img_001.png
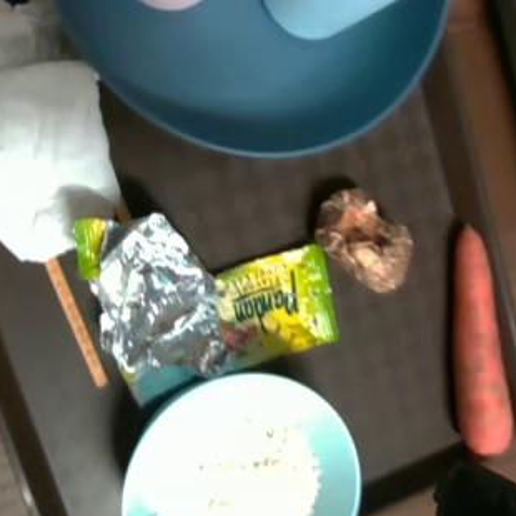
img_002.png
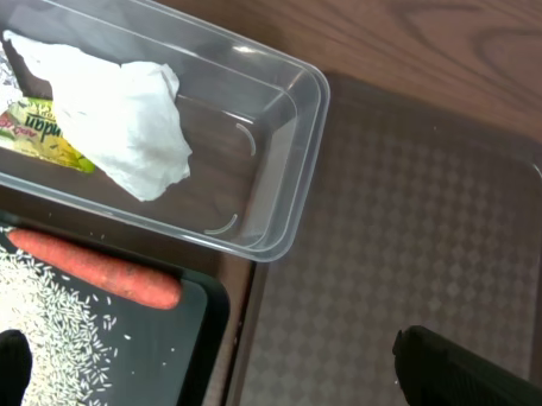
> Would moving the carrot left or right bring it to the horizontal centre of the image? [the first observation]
left
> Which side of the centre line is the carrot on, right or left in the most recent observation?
left
